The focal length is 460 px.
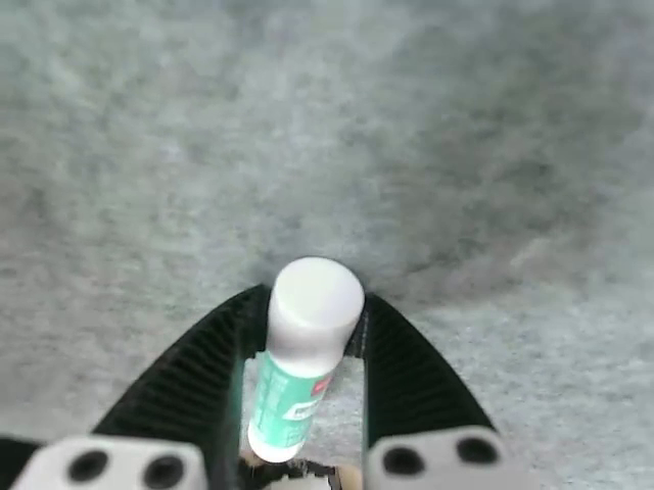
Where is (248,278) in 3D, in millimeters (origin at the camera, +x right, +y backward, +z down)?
(-19, -121, 10)

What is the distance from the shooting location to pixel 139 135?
0.094m

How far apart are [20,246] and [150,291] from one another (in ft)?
0.115

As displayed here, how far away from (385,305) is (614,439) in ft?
0.339

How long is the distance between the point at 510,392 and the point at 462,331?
35 millimetres

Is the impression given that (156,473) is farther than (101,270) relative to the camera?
No

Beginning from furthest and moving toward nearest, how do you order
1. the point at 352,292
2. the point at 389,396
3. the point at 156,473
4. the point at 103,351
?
the point at 103,351
the point at 352,292
the point at 389,396
the point at 156,473

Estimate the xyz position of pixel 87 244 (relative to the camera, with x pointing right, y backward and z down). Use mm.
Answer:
(-61, -120, 1)

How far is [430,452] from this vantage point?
2.95 inches

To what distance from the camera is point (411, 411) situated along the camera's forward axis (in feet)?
0.290

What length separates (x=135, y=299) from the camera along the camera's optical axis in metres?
0.136

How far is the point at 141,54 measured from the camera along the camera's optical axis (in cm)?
8.2

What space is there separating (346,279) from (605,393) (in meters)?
0.089

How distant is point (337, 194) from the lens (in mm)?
100

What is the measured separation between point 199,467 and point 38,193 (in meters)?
0.076

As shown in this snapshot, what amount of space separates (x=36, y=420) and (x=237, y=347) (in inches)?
6.38

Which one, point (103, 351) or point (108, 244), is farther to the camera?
point (103, 351)

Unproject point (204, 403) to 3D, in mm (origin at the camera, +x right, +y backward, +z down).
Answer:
(-23, -91, 32)

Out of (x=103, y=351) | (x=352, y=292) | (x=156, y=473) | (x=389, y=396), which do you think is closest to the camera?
(x=156, y=473)

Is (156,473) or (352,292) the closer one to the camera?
(156,473)

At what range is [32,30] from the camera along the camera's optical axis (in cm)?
8.0

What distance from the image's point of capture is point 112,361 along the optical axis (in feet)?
0.541

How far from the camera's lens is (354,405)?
0.545 ft
